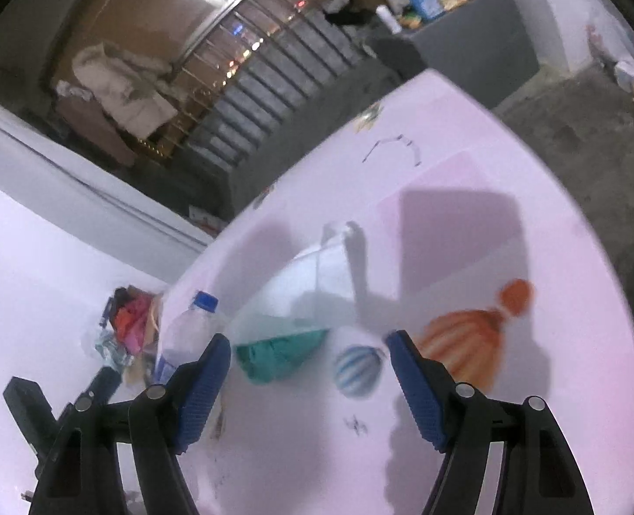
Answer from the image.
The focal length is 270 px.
far object point (105, 288) vs point (535, 196) = Point (105, 288).
distance point (373, 282) to point (416, 135) = 6.0 inches.
line length point (209, 112) to point (105, 288) = 63.7 inches.
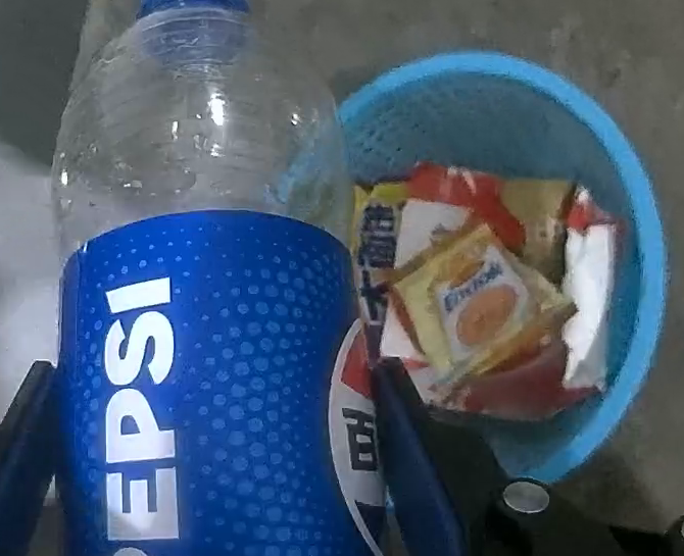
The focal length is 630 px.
far object point (509, 73) vs point (101, 30) = Point (101, 30).
distance point (361, 457) to point (509, 73) = 11.6 inches.
line length point (101, 30) to point (324, 137) = 42.9 inches.
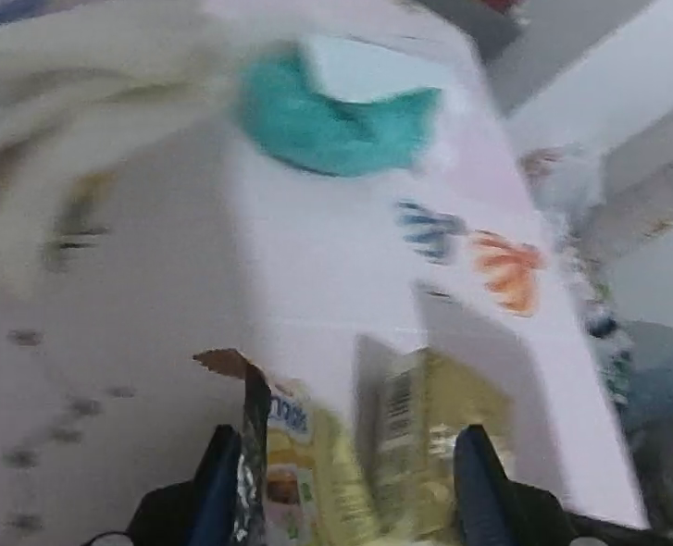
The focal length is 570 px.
far object point (554, 84) vs point (168, 254) = Point (554, 84).
distance point (554, 84) to point (168, 254) = 57.3 inches.
line length point (112, 70) to point (564, 51) = 58.3 inches.
